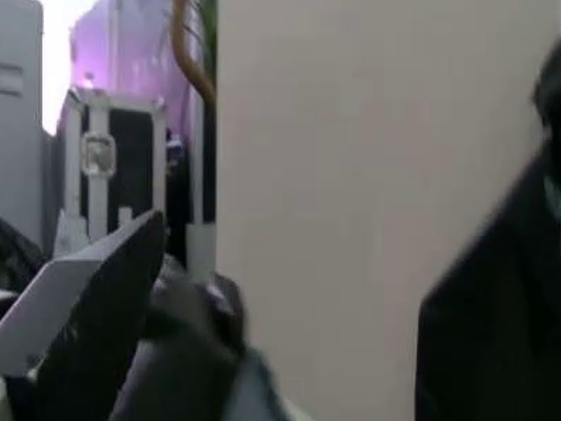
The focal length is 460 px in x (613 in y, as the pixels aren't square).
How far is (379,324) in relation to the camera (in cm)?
52.4

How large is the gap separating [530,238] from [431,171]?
124mm

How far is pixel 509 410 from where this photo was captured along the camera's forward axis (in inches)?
14.96

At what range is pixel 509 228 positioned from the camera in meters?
0.389

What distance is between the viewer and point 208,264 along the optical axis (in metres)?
1.126

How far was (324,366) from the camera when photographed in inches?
23.37

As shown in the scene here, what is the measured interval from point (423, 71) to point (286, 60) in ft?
0.800

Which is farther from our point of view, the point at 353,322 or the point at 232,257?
the point at 232,257

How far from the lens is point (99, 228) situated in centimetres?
120.8

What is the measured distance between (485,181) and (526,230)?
0.062 metres

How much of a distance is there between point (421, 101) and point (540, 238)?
173 mm

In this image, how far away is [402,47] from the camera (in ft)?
1.672

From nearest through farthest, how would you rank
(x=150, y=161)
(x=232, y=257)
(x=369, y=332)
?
(x=369, y=332), (x=232, y=257), (x=150, y=161)

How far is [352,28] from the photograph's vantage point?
0.571m

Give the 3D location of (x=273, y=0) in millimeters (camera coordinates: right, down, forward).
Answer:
(-10, -239, 703)

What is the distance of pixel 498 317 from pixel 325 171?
0.274m

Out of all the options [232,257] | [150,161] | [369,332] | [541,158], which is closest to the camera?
[541,158]

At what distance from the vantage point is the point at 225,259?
2.614 feet

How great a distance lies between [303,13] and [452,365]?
0.409m

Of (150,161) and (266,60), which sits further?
(150,161)

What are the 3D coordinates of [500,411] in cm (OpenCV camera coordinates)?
(19.2, 13.2, 38.6)

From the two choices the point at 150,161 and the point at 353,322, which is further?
the point at 150,161

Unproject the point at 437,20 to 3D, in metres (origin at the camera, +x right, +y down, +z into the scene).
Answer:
(0.165, -0.149, 0.473)
